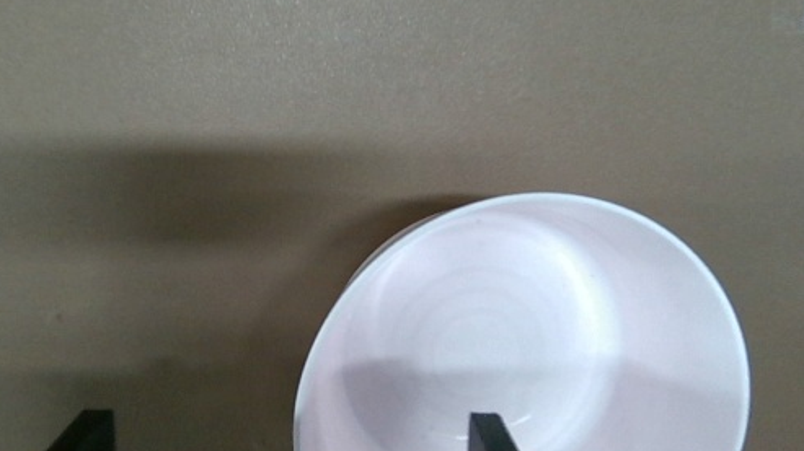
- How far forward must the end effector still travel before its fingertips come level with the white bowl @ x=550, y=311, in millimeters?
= 39
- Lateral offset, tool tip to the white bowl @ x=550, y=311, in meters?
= right: 0.080
